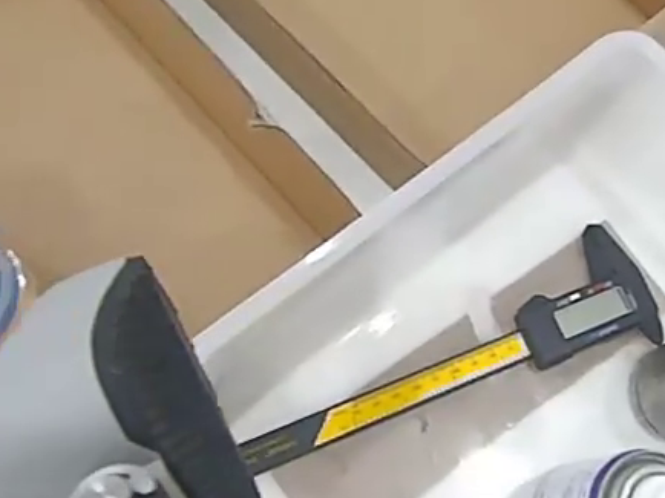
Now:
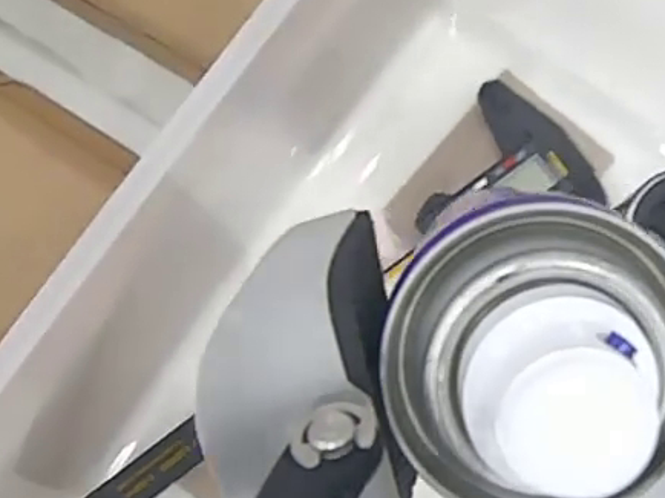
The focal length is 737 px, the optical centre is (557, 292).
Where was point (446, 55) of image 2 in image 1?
[564, 198]
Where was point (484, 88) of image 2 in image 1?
[588, 228]
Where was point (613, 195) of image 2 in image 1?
out of view
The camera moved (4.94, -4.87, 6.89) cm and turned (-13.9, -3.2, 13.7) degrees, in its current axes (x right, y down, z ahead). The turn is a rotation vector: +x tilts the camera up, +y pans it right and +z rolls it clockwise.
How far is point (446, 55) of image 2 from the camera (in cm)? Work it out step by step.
Match in image 1: (564, 198)
Lens distortion: small
With the camera's turn undone = (564, 198) rotated by (13.9, 3.2, -13.7) degrees = (561, 4)
Parallax in x = 561 − 446 = 115 px
Pixels from centre = 561 − 557 = 4 px
Depth = (focal length × move right − pixels from centre × move ahead) ÷ parallax = (737 × 4.94 − 4 × 6.89) ÷ 115 = (3640.78 − 27.56) ÷ 115 = 3613.22 ÷ 115 = 31.4 cm
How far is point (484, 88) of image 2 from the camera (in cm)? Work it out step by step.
Match in image 1: (588, 228)
Lens distortion: small
With the camera's turn undone = (588, 228) rotated by (13.9, 3.2, -13.7) degrees = (593, 30)
Parallax in x = 593 − 484 = 109 px
Pixels from centre = 593 − 557 = 36 px
Depth = (focal length × move right − pixels from centre × move ahead) ÷ parallax = (737 × 4.94 − 36 × 6.89) ÷ 109 = (3640.78 − 248.04) ÷ 109 = 3392.74 ÷ 109 = 31.1 cm
